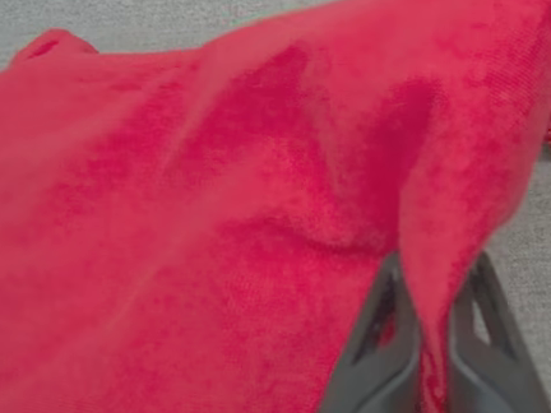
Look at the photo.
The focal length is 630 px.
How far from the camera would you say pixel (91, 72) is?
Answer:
Roughly 9 inches.
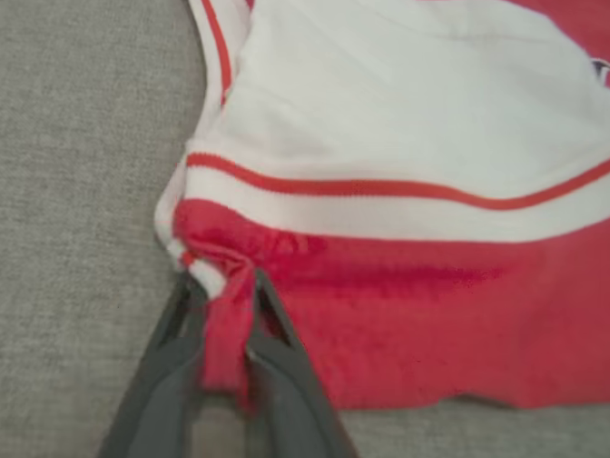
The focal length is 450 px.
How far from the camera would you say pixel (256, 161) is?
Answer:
Roughly 4 inches.
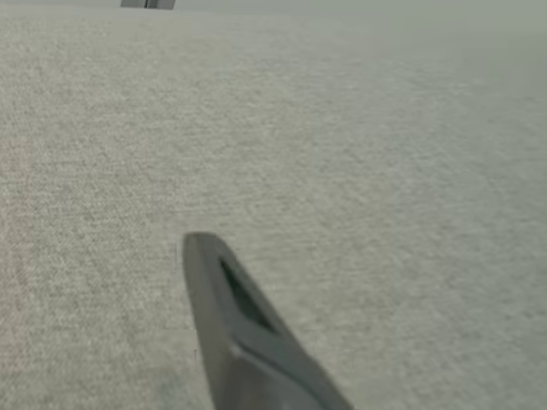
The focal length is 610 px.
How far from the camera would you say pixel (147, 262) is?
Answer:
Roughly 6 inches.
